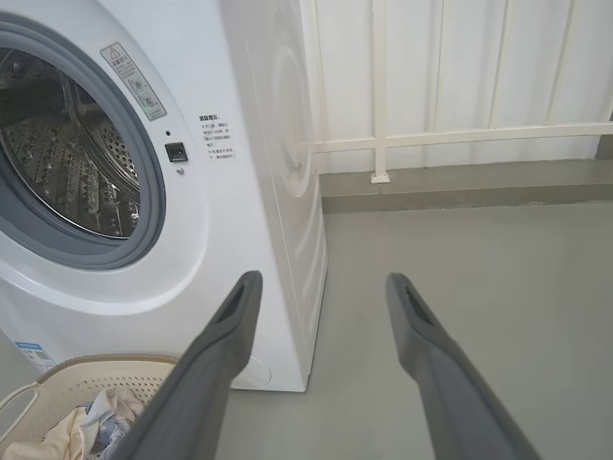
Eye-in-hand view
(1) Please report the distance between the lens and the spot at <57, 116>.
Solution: Its depth is about 54.0 cm.
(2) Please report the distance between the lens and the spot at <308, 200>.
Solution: Its depth is about 62.4 cm.
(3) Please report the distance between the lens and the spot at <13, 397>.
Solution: Its depth is about 46.9 cm.
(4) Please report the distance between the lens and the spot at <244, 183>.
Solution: Its depth is about 34.9 cm.
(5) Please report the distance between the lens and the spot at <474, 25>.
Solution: Its depth is about 91.9 cm.
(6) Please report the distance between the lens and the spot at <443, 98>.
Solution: Its depth is about 103.7 cm.
